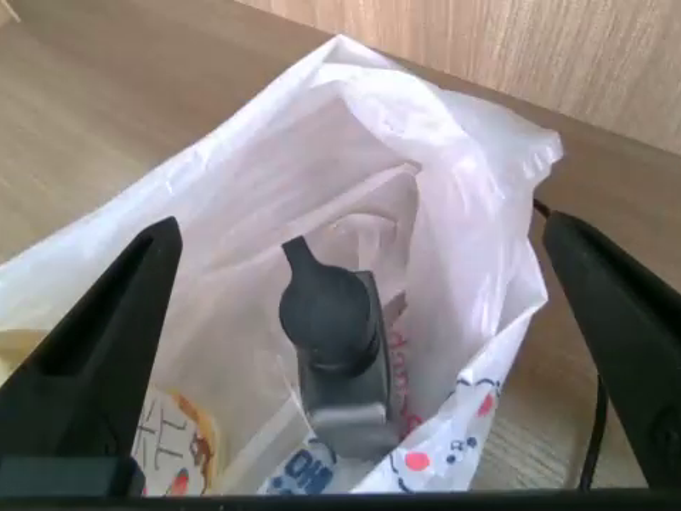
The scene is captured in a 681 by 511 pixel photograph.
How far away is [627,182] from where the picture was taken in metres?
0.344

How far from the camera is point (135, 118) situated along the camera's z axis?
460 millimetres

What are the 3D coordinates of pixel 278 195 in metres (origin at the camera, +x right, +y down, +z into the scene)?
(-0.037, -0.036, 0.275)

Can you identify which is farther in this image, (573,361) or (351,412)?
(573,361)

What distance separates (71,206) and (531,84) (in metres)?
0.406

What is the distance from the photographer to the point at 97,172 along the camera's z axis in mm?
423

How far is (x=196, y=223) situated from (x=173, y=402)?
0.088 metres

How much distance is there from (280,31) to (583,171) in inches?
13.80

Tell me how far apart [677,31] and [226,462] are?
37.1 cm

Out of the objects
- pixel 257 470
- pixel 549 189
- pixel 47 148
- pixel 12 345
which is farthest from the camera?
pixel 47 148

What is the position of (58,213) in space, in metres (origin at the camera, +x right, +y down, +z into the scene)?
(-0.249, -0.037, 0.400)

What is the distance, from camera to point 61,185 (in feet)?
1.378

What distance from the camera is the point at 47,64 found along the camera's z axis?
53.7cm

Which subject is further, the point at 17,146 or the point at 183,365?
the point at 17,146

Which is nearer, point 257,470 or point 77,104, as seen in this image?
point 257,470

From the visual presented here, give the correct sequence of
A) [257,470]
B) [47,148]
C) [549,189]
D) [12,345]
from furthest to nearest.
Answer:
[47,148] → [549,189] → [257,470] → [12,345]

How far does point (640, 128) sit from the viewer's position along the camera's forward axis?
0.353 meters

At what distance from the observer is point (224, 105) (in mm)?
456

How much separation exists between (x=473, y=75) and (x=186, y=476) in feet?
1.239

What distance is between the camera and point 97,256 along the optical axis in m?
0.183

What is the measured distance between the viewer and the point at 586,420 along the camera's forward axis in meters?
0.260

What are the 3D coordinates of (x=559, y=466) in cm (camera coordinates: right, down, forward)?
(11.6, 11.2, 25.0)

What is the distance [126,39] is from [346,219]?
42.9 centimetres
